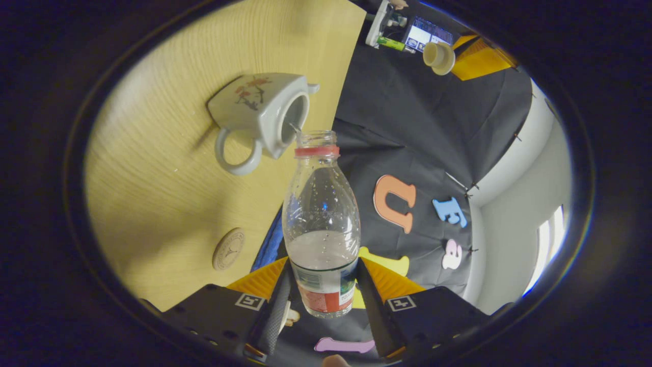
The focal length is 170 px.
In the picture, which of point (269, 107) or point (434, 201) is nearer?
point (269, 107)

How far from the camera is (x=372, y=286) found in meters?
0.088

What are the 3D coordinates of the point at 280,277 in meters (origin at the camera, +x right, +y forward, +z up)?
(-0.034, 0.100, -0.075)

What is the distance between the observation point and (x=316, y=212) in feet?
0.332

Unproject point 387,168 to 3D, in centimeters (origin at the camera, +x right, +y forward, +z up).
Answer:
(35.2, 88.8, 12.3)

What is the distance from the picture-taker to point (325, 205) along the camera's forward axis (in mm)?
102

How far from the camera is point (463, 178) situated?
1.109 meters

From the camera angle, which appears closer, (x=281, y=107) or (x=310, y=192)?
(x=281, y=107)

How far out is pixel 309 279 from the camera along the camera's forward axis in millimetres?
106

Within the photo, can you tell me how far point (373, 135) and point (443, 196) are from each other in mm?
740

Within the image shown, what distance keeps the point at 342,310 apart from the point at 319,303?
0.035m

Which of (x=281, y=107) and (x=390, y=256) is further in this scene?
(x=390, y=256)

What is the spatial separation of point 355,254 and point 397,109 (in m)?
1.004

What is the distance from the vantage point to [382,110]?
84.1 cm

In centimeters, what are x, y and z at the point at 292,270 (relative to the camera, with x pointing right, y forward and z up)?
(-3.1, 13.0, -8.7)

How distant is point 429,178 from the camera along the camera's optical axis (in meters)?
1.000

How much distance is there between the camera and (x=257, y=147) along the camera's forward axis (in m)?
0.084

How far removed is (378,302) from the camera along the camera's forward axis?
69 millimetres

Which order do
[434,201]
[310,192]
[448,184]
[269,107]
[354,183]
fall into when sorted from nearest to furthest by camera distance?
1. [269,107]
2. [310,192]
3. [354,183]
4. [434,201]
5. [448,184]

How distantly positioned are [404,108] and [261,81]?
39.90 inches

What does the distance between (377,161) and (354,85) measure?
1.794 feet

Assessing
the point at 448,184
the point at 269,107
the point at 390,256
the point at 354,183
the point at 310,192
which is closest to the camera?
the point at 269,107
